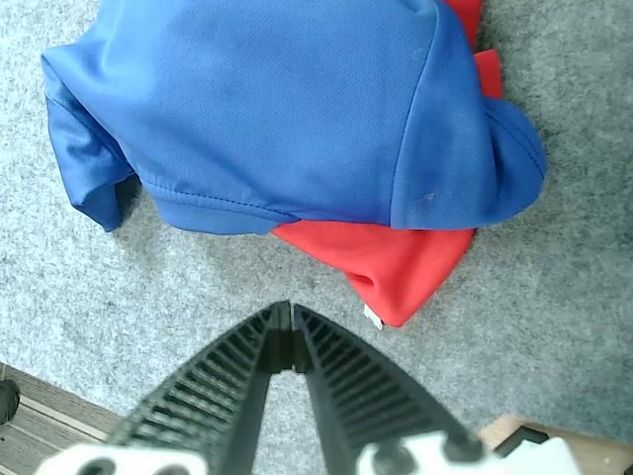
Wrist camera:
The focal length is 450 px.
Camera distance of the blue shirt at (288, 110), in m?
0.198 m
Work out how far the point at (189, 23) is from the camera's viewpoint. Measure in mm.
199 mm
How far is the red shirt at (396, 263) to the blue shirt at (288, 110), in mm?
97 mm
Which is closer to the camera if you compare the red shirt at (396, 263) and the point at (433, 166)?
The point at (433, 166)
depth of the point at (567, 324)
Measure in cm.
23.4 cm
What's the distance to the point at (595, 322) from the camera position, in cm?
23.0 cm
